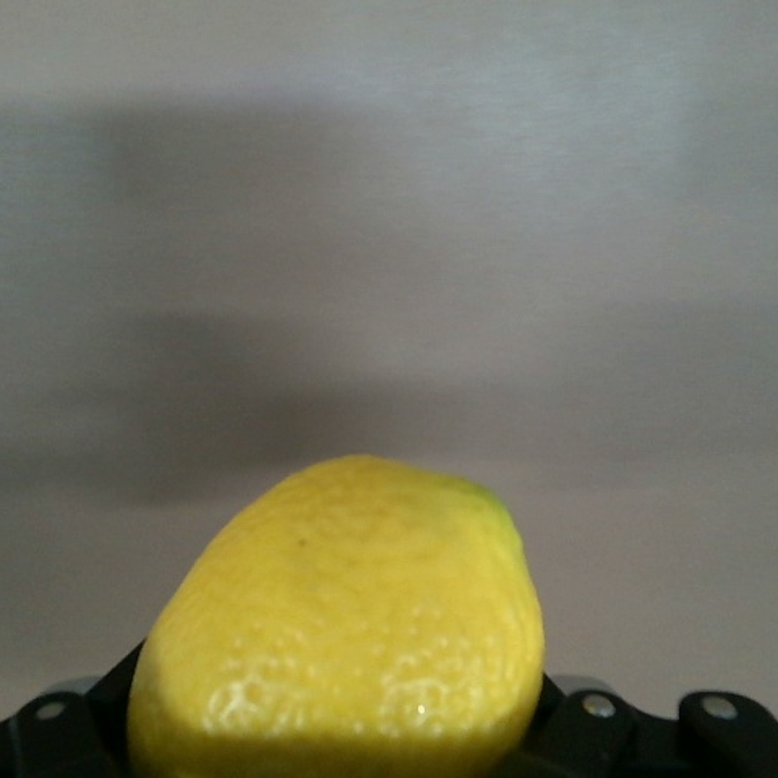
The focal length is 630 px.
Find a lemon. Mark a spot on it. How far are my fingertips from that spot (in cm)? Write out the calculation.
Where the fingertips would meet: pixel (332, 620), depth ≈ 16.4 cm
Lemon: pixel (349, 632), depth ≈ 9.4 cm
Forward = object depth - fingertip depth = 9.4 - 16.4 = -7.0 cm
Right of the fingertips ≈ 0.7 cm
Down from the fingertips ≈ -2.3 cm
Total distance = √(forward² + right² + down²) = √((-7.0)² + 0.7² + (-2.3)²) = 7.4 cm
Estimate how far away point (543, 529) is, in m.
0.27
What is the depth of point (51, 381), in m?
0.24
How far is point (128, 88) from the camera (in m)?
0.21
